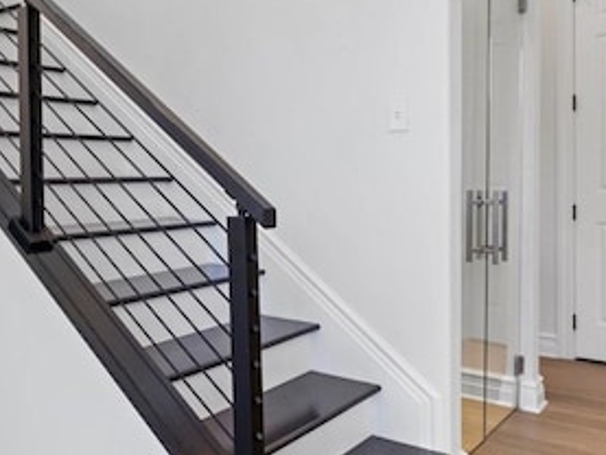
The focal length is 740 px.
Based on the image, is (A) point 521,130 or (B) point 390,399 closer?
(B) point 390,399

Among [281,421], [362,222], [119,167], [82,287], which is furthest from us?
[119,167]

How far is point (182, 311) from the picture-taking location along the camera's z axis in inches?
103

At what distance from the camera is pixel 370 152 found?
2.78m

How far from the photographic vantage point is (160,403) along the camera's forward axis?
1.81m

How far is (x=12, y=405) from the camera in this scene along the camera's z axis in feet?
6.91

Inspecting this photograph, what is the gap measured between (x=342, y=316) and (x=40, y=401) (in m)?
1.21

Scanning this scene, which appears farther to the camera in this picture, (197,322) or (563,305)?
(563,305)

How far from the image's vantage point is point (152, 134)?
136 inches

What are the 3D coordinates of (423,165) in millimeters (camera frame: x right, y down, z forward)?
(405, -224, 2660)

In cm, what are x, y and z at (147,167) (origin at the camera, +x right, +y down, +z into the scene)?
(-73, -28, 340)

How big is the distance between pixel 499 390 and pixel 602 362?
1.31 m

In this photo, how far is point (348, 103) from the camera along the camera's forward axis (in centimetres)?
280

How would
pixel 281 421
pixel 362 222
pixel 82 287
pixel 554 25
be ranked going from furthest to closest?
pixel 554 25
pixel 362 222
pixel 281 421
pixel 82 287

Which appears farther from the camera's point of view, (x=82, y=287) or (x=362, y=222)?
(x=362, y=222)

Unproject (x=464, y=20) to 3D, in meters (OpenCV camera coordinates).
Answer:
(0.59, -0.77, 2.82)

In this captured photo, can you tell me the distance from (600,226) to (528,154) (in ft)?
3.80

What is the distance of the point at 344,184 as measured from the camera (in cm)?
285

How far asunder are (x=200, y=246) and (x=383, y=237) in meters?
0.87

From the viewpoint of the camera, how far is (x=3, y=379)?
6.96 feet

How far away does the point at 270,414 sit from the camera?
2450mm

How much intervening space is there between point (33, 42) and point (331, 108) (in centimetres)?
123

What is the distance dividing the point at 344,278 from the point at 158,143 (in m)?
1.15
